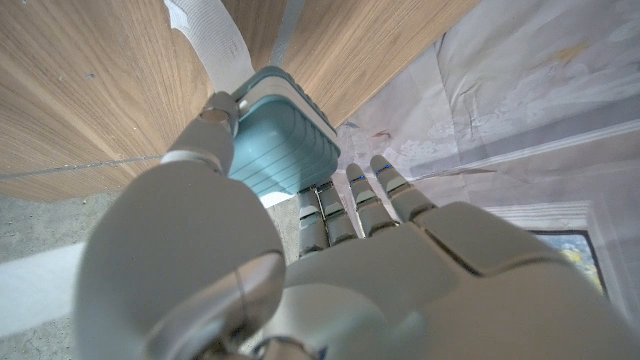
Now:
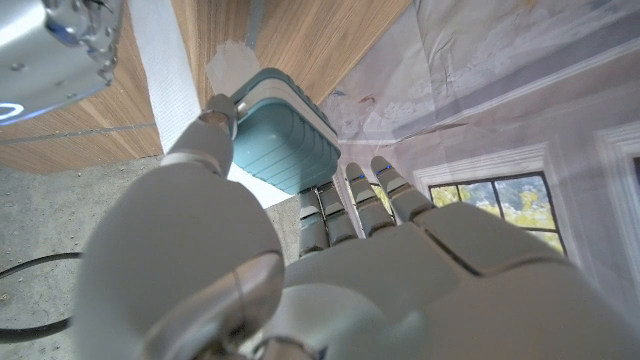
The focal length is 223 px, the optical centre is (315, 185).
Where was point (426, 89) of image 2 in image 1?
[448, 130]
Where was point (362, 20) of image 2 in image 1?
[382, 61]
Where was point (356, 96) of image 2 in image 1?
[370, 130]
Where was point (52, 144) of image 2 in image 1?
[59, 176]
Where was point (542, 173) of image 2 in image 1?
[585, 233]
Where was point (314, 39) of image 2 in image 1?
[332, 78]
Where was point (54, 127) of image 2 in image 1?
[63, 161]
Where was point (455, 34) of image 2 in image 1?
[480, 80]
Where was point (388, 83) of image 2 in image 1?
[405, 120]
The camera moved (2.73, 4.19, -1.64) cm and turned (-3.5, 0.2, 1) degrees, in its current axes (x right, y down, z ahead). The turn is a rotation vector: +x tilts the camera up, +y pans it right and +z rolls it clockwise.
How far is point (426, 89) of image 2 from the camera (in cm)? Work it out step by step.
In image 1: (448, 130)
Lens distortion: small, but non-square pixels can throw off triangulation
Depth ≈ 38.2 cm
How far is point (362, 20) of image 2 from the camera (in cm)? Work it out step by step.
In image 1: (382, 61)
Lens distortion: small, but non-square pixels can throw off triangulation
Depth ≈ 38.3 cm
